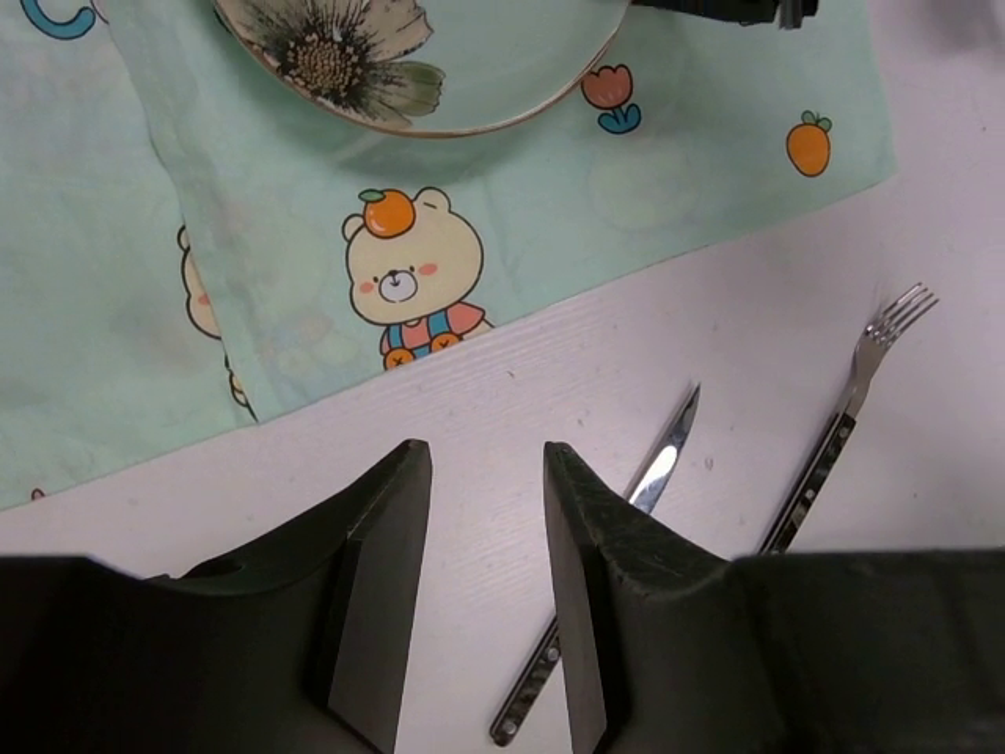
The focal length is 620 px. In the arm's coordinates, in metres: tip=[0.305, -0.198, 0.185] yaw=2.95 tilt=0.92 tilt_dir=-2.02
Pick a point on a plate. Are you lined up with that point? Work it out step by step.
Plate: at (399, 66)
Going straight down, the gripper lands at: (390, 414)
Offset right in the image ≈ 0.006 m
Offset up in the image ≈ 0.171 m
Image right, in the arm's axes = (cos(yaw), sin(yaw)) = (cos(2.95), sin(2.95)) = (-0.982, 0.190)
Image up, in the arm's axes = (-sin(yaw), cos(yaw)) = (-0.190, -0.982)
Move = offset right * image right + offset up * image up = 0.006 * (-0.982, 0.190) + 0.171 * (-0.190, -0.982) = (-0.038, -0.167) m
New position = tip + move = (0.305, -0.198) + (-0.038, -0.167) = (0.267, -0.365) m
Length of the move = sqrt((-0.038)^2 + (-0.167)^2) = 0.171 m
Lined up (within 0.02 m)? 0.171 >= 0.02, so no
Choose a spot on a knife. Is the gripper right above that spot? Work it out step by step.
Knife: at (650, 479)
Going straight down, the gripper lands at: (390, 414)
Offset right in the image ≈ 0.153 m
Offset up in the image ≈ -0.044 m
Image right, in the arm's axes = (cos(yaw), sin(yaw)) = (cos(2.95), sin(2.95)) = (-0.982, 0.190)
Image up, in the arm's axes = (-sin(yaw), cos(yaw)) = (-0.190, -0.982)
Move = offset right * image right + offset up * image up = 0.153 * (-0.982, 0.190) + (-0.044) * (-0.190, -0.982) = (-0.142, 0.072) m
New position = tip + move = (0.305, -0.198) + (-0.142, 0.072) = (0.163, -0.126) m
Length of the move = sqrt((-0.142)^2 + 0.072^2) = 0.159 m
Lined up (within 0.02 m)? 0.159 >= 0.02, so no
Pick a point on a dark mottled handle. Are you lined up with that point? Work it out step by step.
Dark mottled handle: at (801, 501)
Going straight down, the gripper lands at: (390, 414)
Offset right in the image ≈ 0.264 m
Offset up in the image ≈ -0.065 m
Image right, in the arm's axes = (cos(yaw), sin(yaw)) = (cos(2.95), sin(2.95)) = (-0.982, 0.190)
Image up, in the arm's axes = (-sin(yaw), cos(yaw)) = (-0.190, -0.982)
Move = offset right * image right + offset up * image up = 0.264 * (-0.982, 0.190) + (-0.065) * (-0.190, -0.982) = (-0.247, 0.114) m
New position = tip + move = (0.305, -0.198) + (-0.247, 0.114) = (0.058, -0.084) m
Length of the move = sqrt((-0.247)^2 + 0.114^2) = 0.272 m
Lined up (within 0.02 m)? 0.272 >= 0.02, so no
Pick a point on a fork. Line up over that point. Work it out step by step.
Fork: at (891, 322)
Going straight down, the gripper lands at: (390, 414)
Offset right in the image ≈ 0.342 m
Offset up in the image ≈ 0.052 m
Image right, in the arm's axes = (cos(yaw), sin(yaw)) = (cos(2.95), sin(2.95)) = (-0.982, 0.190)
Image up, in the arm's axes = (-sin(yaw), cos(yaw)) = (-0.190, -0.982)
Move = offset right * image right + offset up * image up = 0.342 * (-0.982, 0.190) + 0.052 * (-0.190, -0.982) = (-0.346, 0.014) m
New position = tip + move = (0.305, -0.198) + (-0.346, 0.014) = (-0.041, -0.184) m
Length of the move = sqrt((-0.346)^2 + 0.014^2) = 0.346 m
Already lined up (within 0.02 m)? 0.346 >= 0.02, so no
